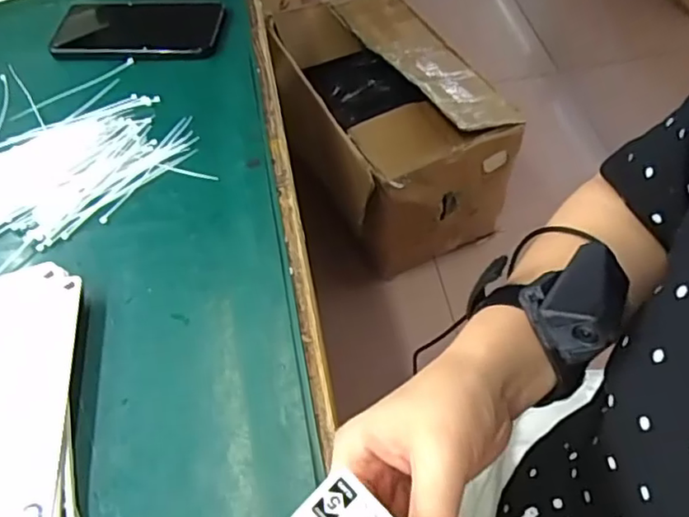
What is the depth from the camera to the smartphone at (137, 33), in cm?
55.9
